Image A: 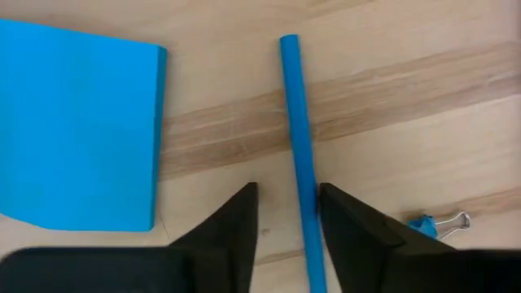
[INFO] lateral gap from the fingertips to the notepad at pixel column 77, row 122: 80 mm left.
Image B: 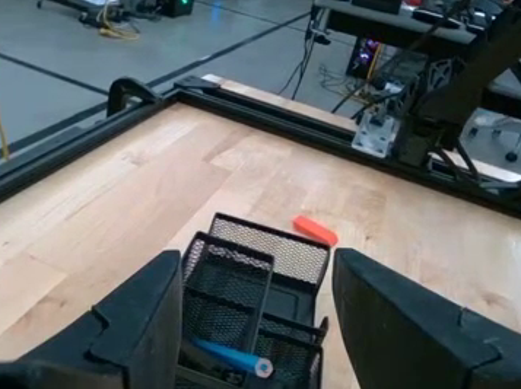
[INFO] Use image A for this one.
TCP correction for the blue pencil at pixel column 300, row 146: 4 mm right / 20 mm up.
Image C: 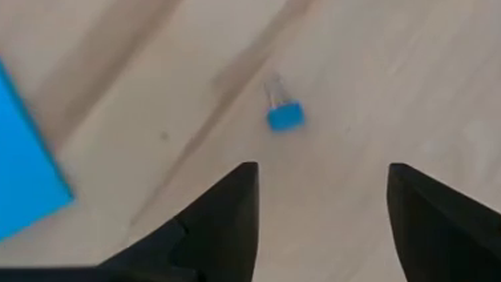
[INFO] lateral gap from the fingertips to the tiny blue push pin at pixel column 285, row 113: 8 mm left.
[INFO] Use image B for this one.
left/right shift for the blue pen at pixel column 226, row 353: 5 mm left.
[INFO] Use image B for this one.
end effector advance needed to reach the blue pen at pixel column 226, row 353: 82 mm.
